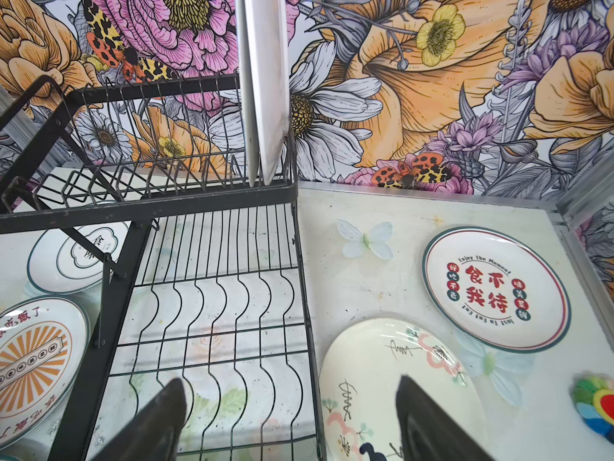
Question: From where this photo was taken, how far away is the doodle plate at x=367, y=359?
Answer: Around 14.3 inches.

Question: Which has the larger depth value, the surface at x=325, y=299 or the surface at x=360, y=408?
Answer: My answer is the surface at x=325, y=299.

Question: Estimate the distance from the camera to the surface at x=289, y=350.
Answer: Its depth is about 14.3 inches.

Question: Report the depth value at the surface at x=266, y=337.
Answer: 14.7 inches from the camera.

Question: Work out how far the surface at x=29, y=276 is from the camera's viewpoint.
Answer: 16.3 inches from the camera.

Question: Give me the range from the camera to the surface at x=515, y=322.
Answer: 15.5 inches, roughly.

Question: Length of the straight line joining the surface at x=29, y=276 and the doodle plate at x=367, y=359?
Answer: Roughly 22.8 inches.

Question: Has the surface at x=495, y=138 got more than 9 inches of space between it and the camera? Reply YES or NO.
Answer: YES

